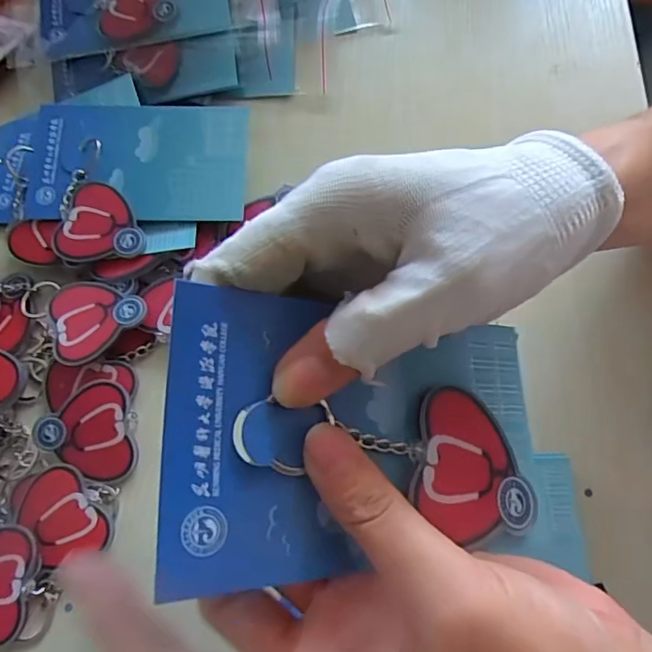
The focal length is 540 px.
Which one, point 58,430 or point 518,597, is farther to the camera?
point 58,430

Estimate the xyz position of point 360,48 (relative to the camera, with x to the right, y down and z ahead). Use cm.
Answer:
(2.5, -20.4, 40.0)

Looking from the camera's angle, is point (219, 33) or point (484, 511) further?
point (219, 33)

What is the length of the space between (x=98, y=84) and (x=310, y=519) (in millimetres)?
364

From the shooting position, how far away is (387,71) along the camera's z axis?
0.391 m

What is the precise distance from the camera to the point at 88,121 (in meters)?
0.350

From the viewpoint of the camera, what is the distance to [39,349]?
1.031 ft

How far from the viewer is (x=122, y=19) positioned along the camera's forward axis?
386 mm

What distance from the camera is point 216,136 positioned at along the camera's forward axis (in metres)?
0.345

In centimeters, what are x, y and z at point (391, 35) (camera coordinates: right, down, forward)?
(4.9, -21.9, 41.0)

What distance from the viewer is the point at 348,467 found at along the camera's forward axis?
0.150 meters

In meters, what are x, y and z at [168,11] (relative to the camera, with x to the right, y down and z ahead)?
(-0.111, -0.223, 0.385)

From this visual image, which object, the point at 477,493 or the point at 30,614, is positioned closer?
the point at 477,493

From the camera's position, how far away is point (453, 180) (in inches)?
5.88

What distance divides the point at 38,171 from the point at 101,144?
1.76 inches

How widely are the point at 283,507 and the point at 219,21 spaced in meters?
0.355

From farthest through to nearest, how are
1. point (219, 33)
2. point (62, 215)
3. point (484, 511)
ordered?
point (219, 33) → point (62, 215) → point (484, 511)

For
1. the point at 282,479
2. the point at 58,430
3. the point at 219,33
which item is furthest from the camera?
the point at 219,33

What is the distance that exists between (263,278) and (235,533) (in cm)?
6.8

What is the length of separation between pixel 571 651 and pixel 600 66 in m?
0.402

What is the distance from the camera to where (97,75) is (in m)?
0.391

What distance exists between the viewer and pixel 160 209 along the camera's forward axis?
0.333 m
